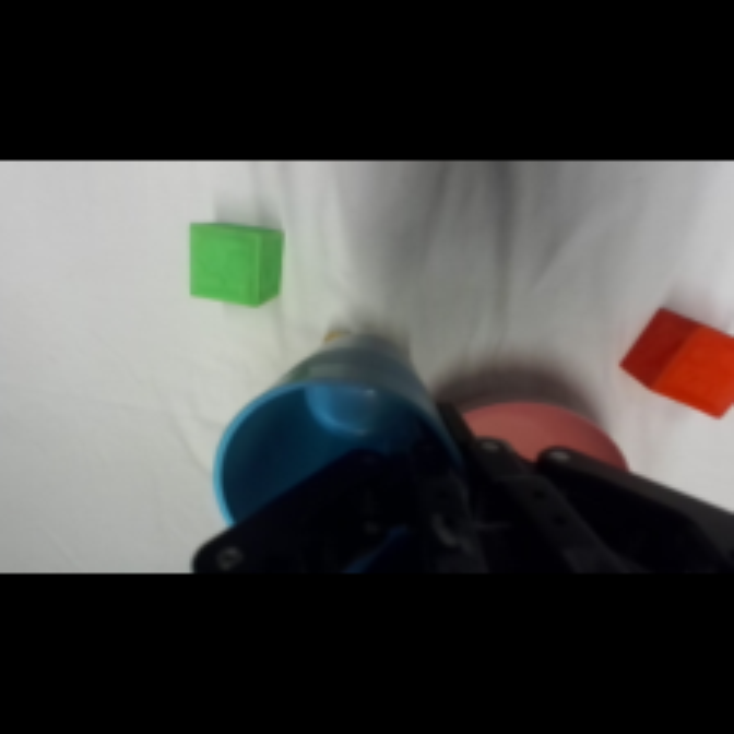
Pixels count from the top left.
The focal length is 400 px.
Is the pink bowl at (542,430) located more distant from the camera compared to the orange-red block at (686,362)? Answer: yes
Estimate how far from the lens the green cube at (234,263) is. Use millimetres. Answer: It's about 306 mm away.
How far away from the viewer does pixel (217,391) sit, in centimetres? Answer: 40.5 cm, roughly.
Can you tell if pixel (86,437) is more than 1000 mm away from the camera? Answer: no
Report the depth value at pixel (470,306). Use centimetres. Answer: It's roughly 33.9 cm from the lens.
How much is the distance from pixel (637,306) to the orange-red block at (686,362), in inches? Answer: Roughly 2.4 in in a straight line.
